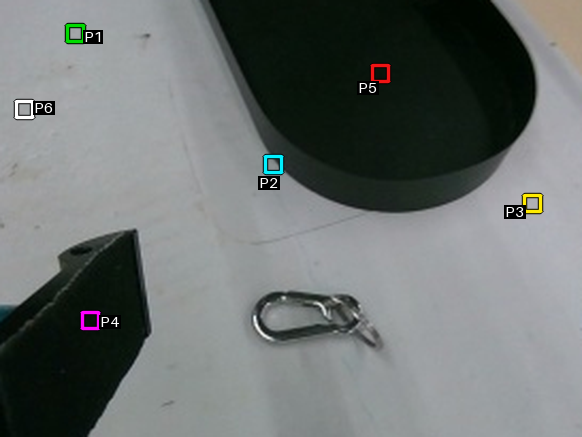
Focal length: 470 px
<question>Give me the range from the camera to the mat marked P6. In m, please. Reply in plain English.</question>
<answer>Looking through the camera, the mat marked P6 is about 0.273 m away.</answer>
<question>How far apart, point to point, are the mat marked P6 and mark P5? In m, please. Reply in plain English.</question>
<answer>The Euclidean distance from the mat marked P6 to mark P5 measures 0.209 m.</answer>
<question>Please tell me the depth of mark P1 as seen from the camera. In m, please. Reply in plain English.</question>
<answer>The z-distance from the camera to mark P1 is 0.304 m.</answer>
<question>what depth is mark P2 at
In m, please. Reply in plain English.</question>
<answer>The picture puts mark P2 at a depth of 0.252 m.</answer>
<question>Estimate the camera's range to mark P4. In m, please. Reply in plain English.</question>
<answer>Measured from the camera, mark P4 is 0.074 m away.</answer>
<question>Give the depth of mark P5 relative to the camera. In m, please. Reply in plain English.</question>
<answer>The camera sees mark P5 at a depth of 0.282 m.</answer>
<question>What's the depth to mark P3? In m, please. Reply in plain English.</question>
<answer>The camera's distance to mark P3 comes out to 0.237 m.</answer>
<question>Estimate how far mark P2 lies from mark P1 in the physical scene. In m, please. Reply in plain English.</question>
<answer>Measured in 3D, the distance from mark P1 to mark P2 is 0.165 m.</answer>
